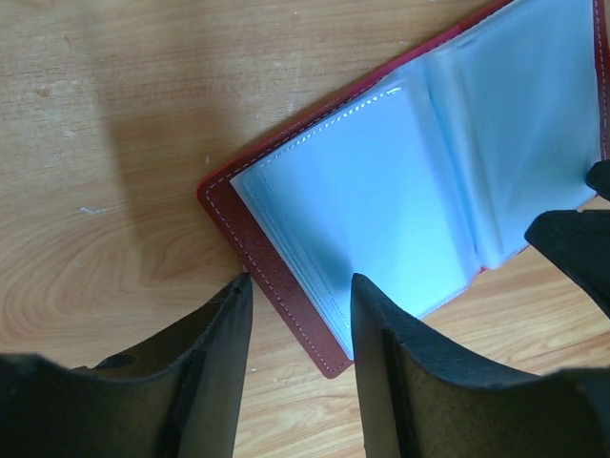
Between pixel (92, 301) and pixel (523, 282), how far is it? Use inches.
7.5 inches
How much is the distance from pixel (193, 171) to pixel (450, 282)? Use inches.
4.4 inches
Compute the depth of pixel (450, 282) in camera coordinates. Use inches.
6.8 inches
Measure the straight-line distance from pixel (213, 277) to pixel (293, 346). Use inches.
1.9 inches
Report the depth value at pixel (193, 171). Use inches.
5.1 inches
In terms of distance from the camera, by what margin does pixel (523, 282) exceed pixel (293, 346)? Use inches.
1.2 inches
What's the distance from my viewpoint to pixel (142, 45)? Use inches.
4.4 inches
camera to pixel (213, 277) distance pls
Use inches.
5.8 inches
